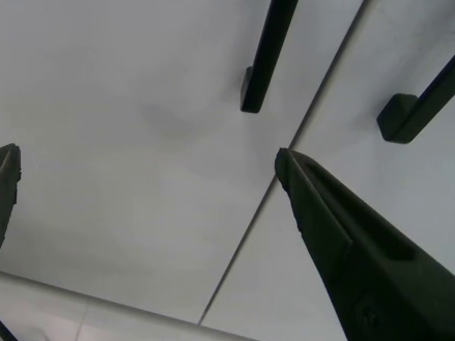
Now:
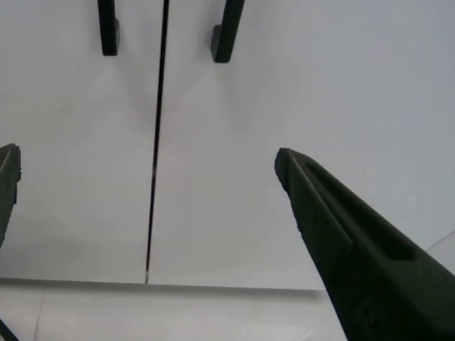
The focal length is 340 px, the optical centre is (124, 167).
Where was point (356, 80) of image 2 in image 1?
out of view
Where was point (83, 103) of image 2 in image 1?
[196, 146]
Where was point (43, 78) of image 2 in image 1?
[160, 115]
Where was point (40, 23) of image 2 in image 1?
[179, 61]
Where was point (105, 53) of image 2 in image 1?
[247, 105]
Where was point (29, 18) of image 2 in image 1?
[168, 54]
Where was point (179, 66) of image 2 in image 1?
[324, 128]
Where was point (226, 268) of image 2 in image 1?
[293, 329]
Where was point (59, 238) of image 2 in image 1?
[122, 264]
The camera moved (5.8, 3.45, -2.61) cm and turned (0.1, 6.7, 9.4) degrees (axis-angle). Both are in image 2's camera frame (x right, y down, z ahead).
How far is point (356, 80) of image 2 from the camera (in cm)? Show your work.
In image 1: out of view, so can't triangulate
Estimated depth ≈ 26.6 cm
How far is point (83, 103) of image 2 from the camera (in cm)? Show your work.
In image 1: (196, 146)
Lens distortion: small
Corrected for the turn = (196, 146) rotated by (-0.1, -6.7, -9.4) degrees = (151, 139)
Parallax in x = 151 - 83 = 68 px
Pixels from centre = 151 - 124 = 27 px
Depth = (focal length × move right - pixels from centre × move ahead) / parallax = (340 × 5.8 - 27 × (-2.61)) / 68 = (1972 - (-70.47)) / 68 = 2042.47 / 68 = 30.0 cm
